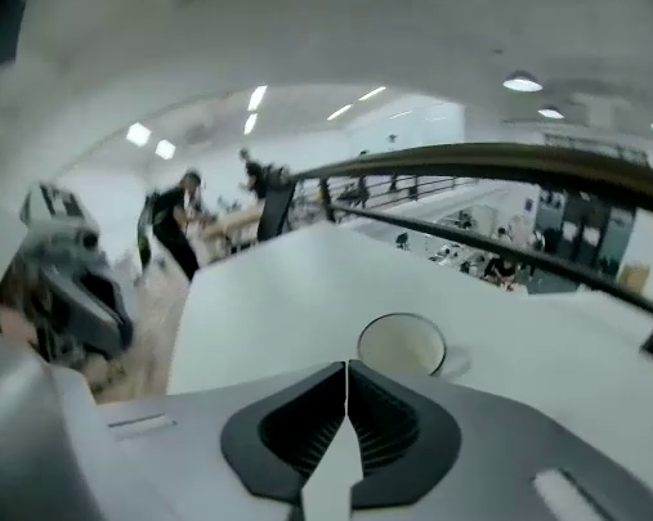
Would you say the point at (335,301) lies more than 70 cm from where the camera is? no
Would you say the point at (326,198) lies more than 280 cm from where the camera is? no
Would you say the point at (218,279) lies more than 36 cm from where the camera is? yes
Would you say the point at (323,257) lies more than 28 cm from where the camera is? yes
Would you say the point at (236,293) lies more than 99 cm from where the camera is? no
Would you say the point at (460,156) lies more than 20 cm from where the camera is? yes
